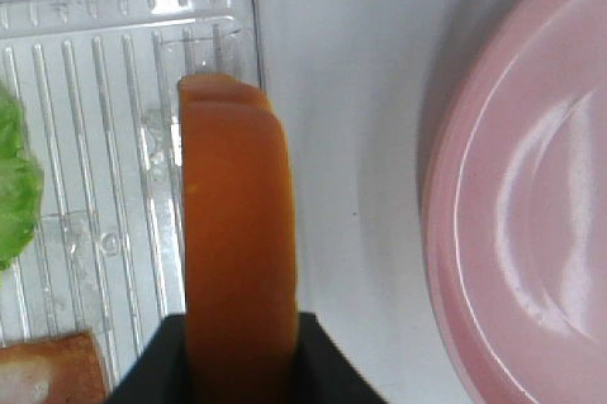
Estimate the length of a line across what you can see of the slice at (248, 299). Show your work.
Actual span ≈ 1.7 cm
Edges: (186, 301), (294, 298)
Span in pixels = √((294 − 186)² + (301 − 298)²) = 108 px
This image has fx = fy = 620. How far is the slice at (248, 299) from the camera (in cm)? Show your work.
Distance from the camera = focal length × actual span ÷ span in pixels = 620 × 1.7 ÷ 108 = 9.8 cm
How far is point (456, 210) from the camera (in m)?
0.217
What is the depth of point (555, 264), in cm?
22.6
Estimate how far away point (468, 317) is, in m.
0.225
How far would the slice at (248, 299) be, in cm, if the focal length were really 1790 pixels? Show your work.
Distance from the camera = focal length × actual span ÷ span in pixels = 1790 × 1.7 ÷ 108 = 28.2 cm
